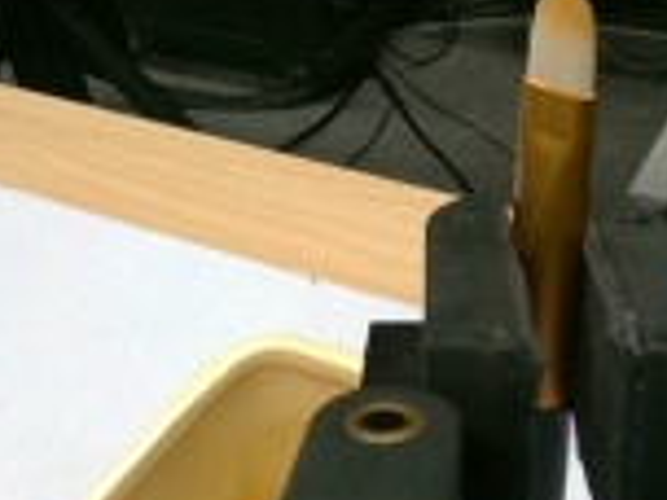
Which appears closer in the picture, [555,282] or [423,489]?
[423,489]

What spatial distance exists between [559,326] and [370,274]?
0.35m

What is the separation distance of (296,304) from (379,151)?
1.27 m

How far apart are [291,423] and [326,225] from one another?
0.809ft

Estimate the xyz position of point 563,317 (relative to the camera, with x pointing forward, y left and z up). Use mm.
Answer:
(97, -24, -7)

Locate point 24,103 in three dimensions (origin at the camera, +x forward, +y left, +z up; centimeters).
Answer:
(62.2, 19.1, 9.3)

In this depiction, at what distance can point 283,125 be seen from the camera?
177.2 cm

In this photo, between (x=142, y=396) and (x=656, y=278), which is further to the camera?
(x=142, y=396)

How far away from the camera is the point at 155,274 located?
44.4 cm

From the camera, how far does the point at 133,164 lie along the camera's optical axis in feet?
1.81

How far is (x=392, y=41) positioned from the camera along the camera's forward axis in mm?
1963

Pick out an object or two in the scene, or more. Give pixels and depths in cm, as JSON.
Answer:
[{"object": "stick", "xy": [550, 138], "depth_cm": 9.3}]

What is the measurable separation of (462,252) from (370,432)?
2.7 centimetres

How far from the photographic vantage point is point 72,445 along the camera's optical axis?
1.228 ft

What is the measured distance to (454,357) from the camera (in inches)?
2.92

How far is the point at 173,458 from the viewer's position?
226 millimetres

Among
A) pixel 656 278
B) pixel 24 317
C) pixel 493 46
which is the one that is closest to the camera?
pixel 656 278

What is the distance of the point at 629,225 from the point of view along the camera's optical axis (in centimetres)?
9.6
